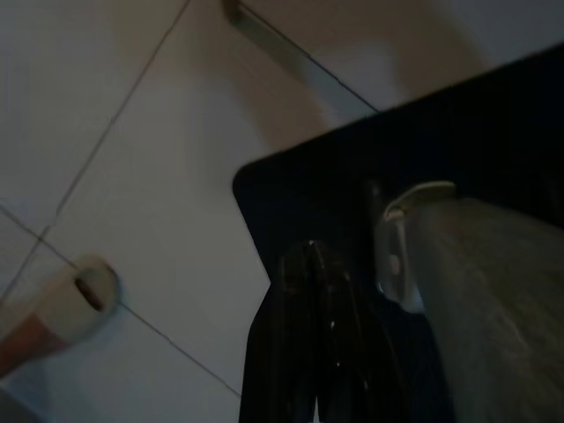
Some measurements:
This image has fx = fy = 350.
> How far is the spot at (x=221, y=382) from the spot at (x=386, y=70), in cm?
Straight line: 60.6 cm.
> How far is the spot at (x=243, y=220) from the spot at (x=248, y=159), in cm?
Straight line: 10.3 cm.
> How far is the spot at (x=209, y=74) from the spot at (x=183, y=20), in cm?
Straight line: 8.7 cm.
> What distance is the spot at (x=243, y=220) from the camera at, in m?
Looks like 0.596 m.
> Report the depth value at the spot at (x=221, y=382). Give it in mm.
It's 645 mm away.
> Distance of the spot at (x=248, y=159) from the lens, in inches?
Its depth is about 22.6 in.
